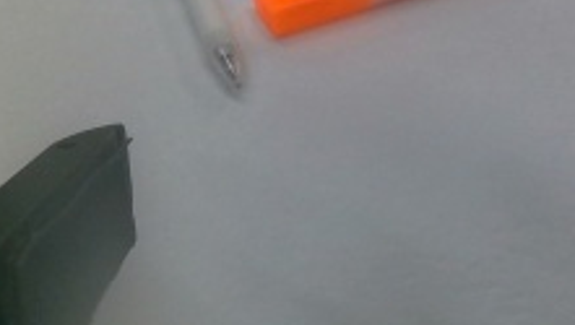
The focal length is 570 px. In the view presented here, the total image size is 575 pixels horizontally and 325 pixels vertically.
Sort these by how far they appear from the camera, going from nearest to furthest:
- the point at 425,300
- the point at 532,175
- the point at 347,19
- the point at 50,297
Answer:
the point at 50,297
the point at 425,300
the point at 532,175
the point at 347,19

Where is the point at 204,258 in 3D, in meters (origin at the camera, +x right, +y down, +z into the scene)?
(-0.021, 0.025, 0.151)

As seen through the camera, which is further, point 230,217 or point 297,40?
point 297,40

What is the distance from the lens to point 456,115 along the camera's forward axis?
0.176 meters

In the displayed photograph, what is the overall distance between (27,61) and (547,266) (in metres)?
0.182

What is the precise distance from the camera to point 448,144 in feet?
0.556

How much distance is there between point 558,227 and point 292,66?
3.85 inches

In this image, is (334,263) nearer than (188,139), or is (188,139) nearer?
(334,263)

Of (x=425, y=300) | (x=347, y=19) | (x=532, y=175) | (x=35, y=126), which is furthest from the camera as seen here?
(x=347, y=19)

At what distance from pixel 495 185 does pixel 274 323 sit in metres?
0.073

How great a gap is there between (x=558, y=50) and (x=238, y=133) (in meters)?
0.116

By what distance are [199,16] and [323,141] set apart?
0.232ft

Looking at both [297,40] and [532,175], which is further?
[297,40]

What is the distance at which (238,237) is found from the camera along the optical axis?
0.155m

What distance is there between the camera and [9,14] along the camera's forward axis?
8.76 inches

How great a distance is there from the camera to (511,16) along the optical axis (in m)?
0.205

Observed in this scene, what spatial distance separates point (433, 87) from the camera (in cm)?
18.5

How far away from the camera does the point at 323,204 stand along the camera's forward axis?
159 mm

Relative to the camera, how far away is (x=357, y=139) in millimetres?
173

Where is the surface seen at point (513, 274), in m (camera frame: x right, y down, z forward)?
(0.057, 0.028, 0.143)

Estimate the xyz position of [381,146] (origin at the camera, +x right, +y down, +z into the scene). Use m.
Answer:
(0.029, -0.005, 0.171)

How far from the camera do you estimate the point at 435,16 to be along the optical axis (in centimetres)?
20.7

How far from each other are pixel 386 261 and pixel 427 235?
0.54 inches
